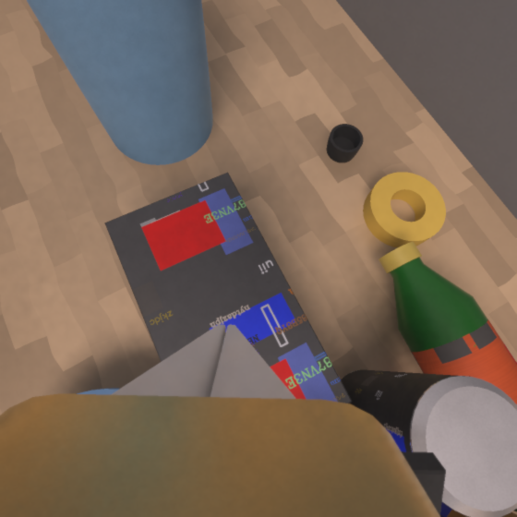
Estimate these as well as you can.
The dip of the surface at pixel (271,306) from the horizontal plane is 0°.
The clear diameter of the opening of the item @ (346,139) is 2.7 cm.
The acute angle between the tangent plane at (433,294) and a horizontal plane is 28°.
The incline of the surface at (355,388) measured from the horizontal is 90°.
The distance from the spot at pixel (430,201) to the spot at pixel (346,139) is 10.0 cm.
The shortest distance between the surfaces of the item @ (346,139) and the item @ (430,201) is 3.5 cm.
